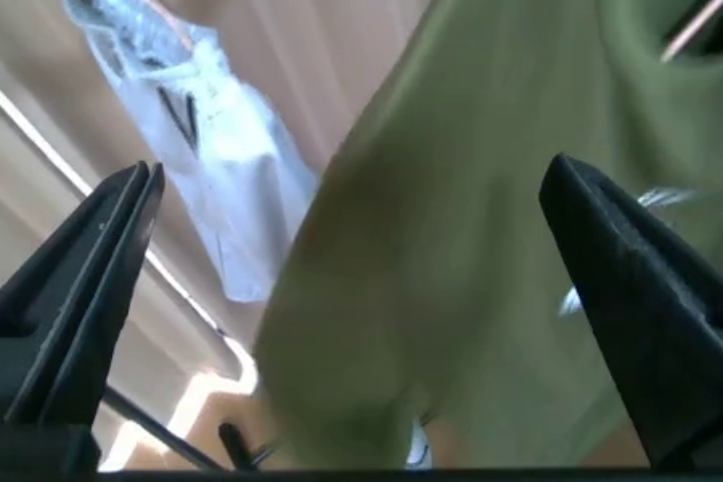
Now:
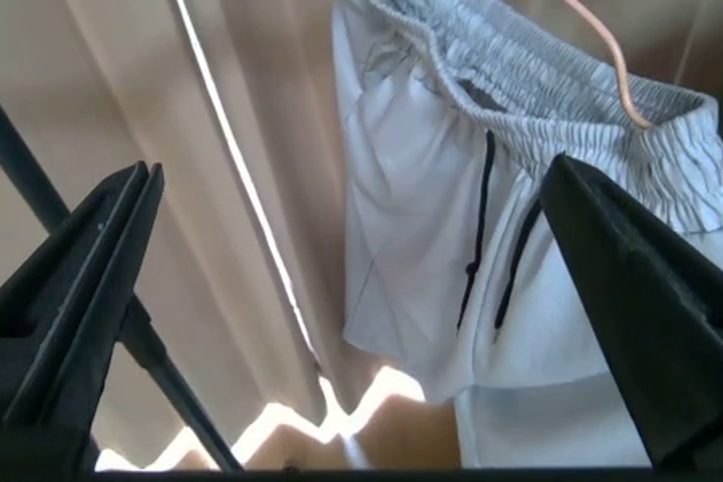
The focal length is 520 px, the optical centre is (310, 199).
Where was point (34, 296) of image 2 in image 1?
on the gripper
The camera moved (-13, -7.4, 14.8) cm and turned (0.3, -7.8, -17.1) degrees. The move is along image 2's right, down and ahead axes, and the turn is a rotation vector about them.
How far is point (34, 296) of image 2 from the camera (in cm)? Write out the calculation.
In image 1: it moves with the camera, so can't triangulate
Depth by eye: about 10.7 cm
